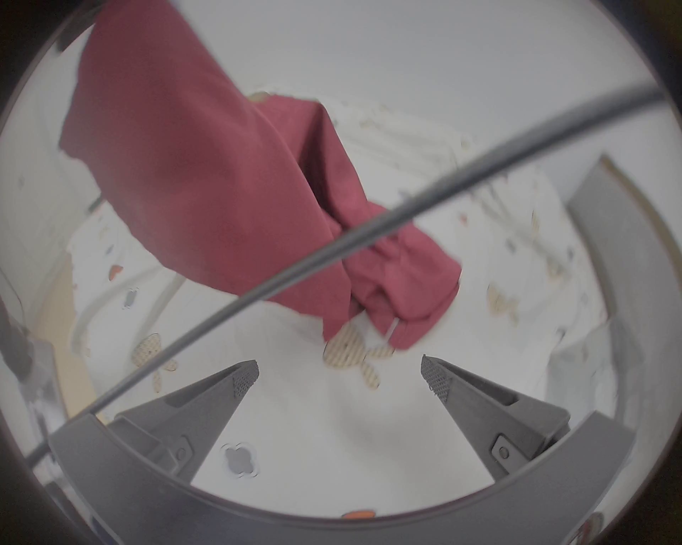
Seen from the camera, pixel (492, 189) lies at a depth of 36.4 cm.
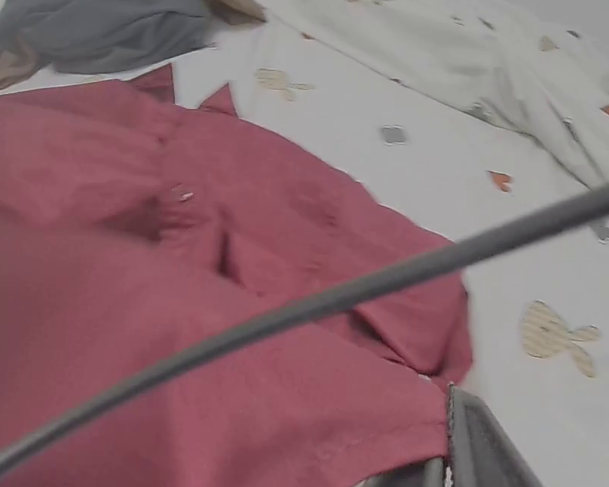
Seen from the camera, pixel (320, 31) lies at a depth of 64.3 cm.
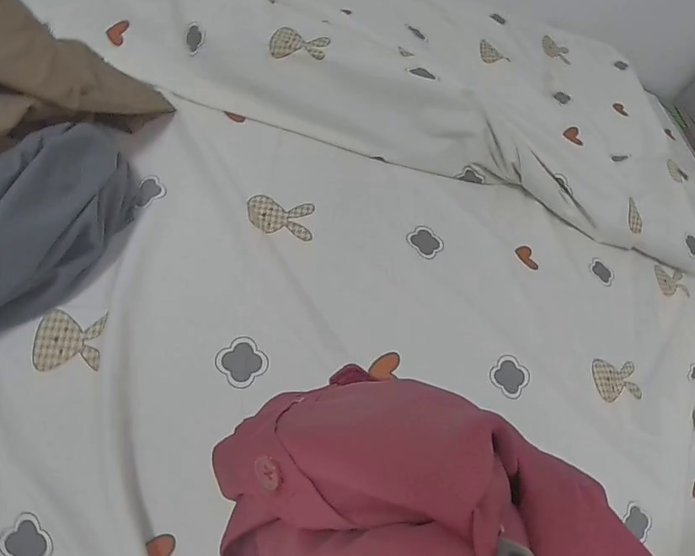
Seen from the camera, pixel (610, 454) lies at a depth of 41.3 cm.
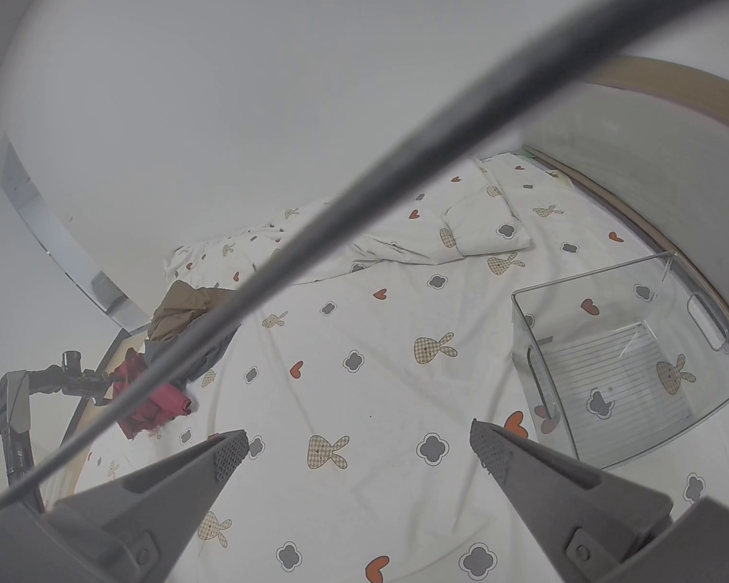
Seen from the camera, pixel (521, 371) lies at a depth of 33.8 cm.
